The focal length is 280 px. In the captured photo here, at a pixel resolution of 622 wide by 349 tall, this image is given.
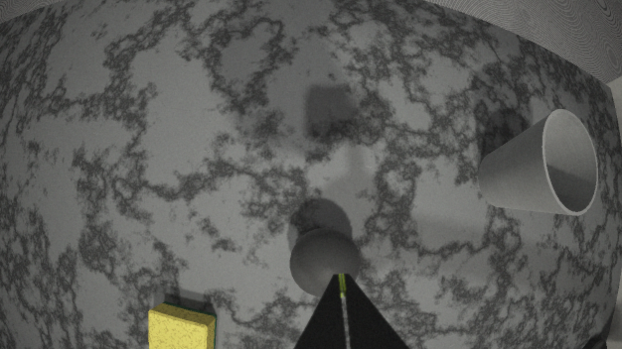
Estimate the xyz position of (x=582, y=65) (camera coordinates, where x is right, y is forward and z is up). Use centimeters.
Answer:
(185.4, 118.2, 73.8)

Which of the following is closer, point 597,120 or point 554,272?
point 554,272

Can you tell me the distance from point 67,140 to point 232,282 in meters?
0.265

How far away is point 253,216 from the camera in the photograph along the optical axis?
250 millimetres

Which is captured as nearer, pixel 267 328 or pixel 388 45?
pixel 267 328

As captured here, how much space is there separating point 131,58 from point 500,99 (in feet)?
1.464

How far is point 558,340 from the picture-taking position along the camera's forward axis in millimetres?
237

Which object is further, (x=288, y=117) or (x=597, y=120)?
(x=597, y=120)

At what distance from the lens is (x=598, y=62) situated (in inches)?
47.68

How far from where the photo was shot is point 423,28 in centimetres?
29.0

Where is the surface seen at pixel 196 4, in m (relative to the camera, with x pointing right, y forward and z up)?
(-0.141, 0.284, 0.210)

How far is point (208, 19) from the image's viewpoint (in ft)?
0.921

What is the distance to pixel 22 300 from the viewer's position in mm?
215

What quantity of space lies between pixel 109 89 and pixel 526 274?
536mm

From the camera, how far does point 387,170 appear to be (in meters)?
0.262

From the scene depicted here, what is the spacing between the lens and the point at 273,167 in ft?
0.845

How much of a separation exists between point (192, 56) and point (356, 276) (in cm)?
27.4
